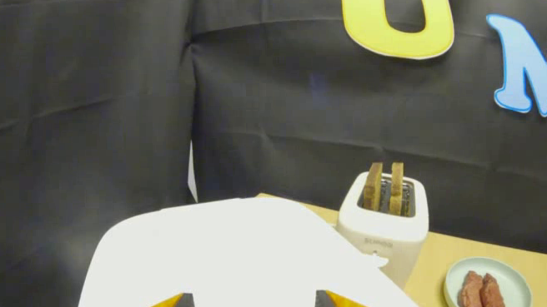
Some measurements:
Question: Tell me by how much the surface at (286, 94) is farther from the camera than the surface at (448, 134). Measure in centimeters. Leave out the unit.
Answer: 18.6

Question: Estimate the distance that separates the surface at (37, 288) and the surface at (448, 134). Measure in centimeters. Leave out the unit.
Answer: 128.6

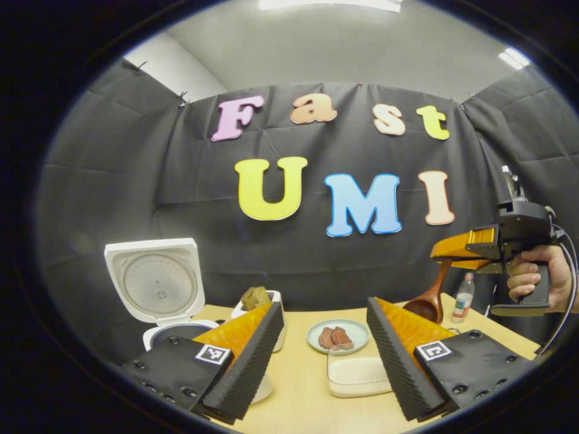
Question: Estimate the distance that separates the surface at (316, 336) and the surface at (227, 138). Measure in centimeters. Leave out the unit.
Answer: 116.0

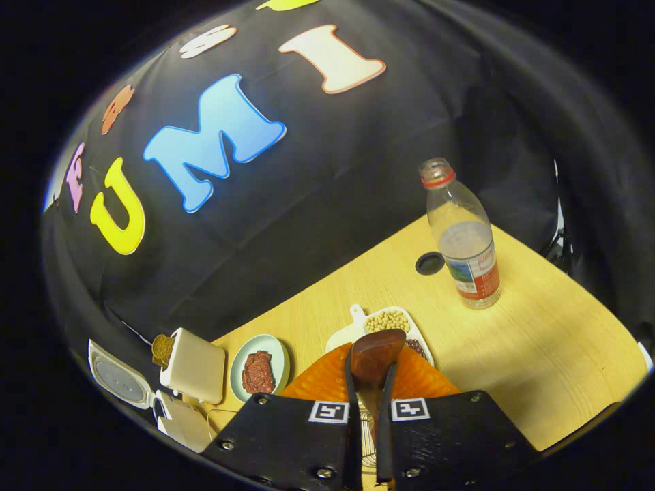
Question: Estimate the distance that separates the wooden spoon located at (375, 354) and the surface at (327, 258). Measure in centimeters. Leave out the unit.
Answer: 54.2

